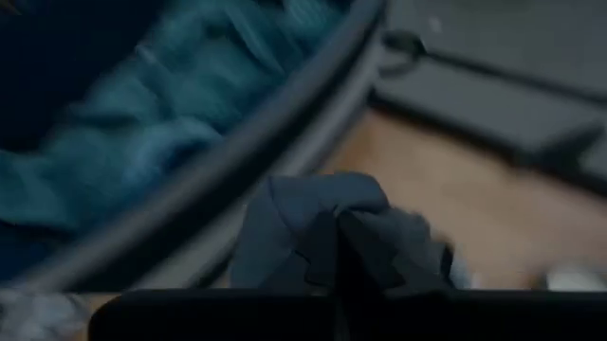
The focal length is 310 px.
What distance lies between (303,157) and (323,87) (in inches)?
3.08

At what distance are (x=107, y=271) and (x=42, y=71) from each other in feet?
0.847

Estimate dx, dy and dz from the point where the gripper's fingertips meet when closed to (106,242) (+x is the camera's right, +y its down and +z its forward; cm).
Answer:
(-13.3, 2.5, 7.8)

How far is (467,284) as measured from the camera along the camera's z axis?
0.321 meters

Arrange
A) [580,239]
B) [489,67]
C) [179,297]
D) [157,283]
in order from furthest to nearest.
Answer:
[489,67]
[580,239]
[157,283]
[179,297]

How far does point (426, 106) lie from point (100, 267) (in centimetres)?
41.1

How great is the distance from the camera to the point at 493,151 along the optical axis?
385mm

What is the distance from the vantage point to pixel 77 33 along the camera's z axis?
0.333 meters

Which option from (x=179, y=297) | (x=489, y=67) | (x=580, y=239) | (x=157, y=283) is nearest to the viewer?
(x=179, y=297)

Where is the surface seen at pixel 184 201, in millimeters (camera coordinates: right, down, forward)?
(-85, 20, 214)

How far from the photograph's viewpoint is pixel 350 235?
0.084m

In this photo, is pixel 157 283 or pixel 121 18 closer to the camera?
pixel 157 283

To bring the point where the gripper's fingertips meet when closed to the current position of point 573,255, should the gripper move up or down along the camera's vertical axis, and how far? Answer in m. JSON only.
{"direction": "down", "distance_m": 0.070}

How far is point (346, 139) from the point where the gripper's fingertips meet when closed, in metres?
0.349

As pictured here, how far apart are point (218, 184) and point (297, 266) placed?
17.6 cm

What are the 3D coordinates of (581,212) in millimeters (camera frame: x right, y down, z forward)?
(310, 45, 341)

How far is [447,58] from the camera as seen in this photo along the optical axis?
1.586ft

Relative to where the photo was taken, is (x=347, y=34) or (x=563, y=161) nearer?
(x=347, y=34)

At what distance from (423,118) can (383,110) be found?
0.193 ft

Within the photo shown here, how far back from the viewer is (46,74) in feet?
1.060

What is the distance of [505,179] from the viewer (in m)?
0.374

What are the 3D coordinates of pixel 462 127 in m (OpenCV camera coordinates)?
(0.206, -0.059, 0.401)

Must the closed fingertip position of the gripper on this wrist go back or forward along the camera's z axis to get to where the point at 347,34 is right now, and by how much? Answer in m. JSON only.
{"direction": "forward", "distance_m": 0.145}

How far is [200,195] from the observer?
222 millimetres

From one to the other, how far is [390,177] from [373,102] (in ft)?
0.414

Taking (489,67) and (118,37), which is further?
(489,67)

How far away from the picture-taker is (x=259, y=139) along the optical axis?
0.774ft
